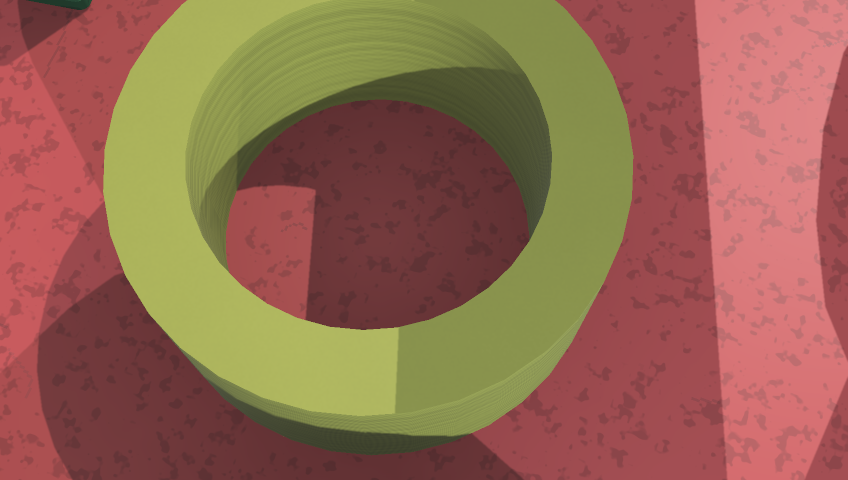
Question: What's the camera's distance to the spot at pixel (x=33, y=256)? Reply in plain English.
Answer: 10.2 inches, roughly.

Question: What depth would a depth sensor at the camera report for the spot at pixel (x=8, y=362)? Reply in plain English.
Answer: Around 9.8 inches.

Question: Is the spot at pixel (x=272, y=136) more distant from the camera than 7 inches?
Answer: Yes

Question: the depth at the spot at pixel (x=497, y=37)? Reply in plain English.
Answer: Maybe 8.9 inches.

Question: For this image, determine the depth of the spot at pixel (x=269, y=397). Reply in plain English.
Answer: It's about 7.8 inches away.

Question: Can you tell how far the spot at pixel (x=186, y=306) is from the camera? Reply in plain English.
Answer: Somewhere near 8.1 inches.

